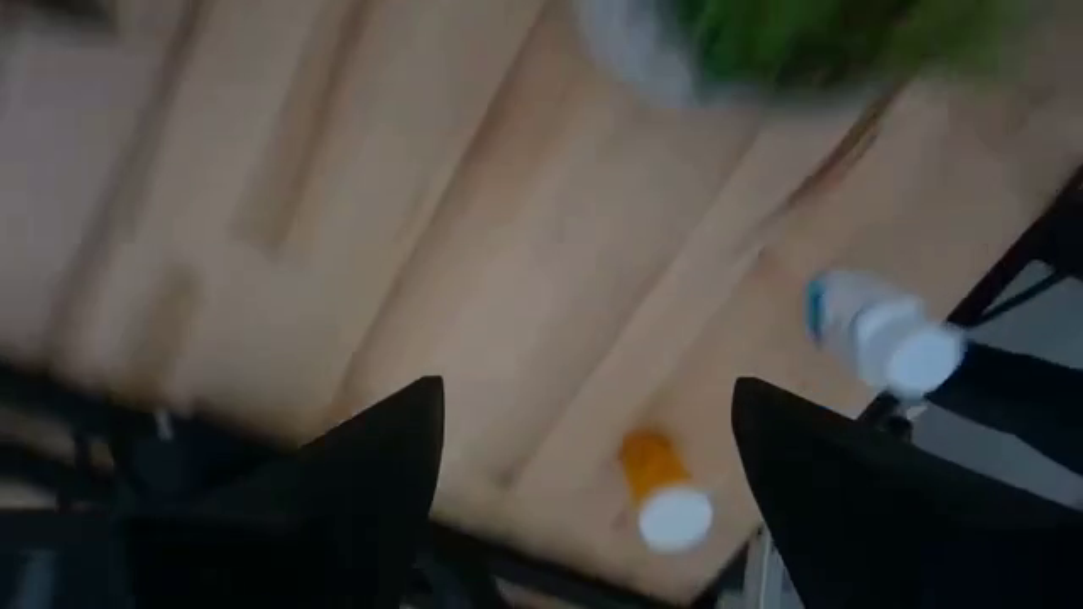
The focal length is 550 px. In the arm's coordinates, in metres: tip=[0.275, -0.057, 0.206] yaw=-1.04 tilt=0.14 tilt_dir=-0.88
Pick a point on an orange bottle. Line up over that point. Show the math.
Orange bottle: pixel (664, 498)
Where the gripper would land: (513, 221)
Error right in the image ~ 0.086 m
Error up in the image ~ -0.164 m
Image right, in the arm's axes = (cos(yaw), sin(yaw)) = (cos(-1.04), sin(-1.04)) = (0.506, -0.862)
Image up, in the arm's axes = (-sin(yaw), cos(yaw)) = (0.862, 0.506)
Move = error right * image right + error up * image up = 0.086 * (0.506, -0.862) + (-0.164) * (0.862, 0.506) = (-0.098, -0.157) m
New position = tip + move = (0.275, -0.057) + (-0.098, -0.157) = (0.177, -0.214) m
Length of the move = sqrt((-0.098)**2 + (-0.157)**2) = 0.185 m
Lined up before moving (within 0.02 m)? 0.185 >= 0.02, so no
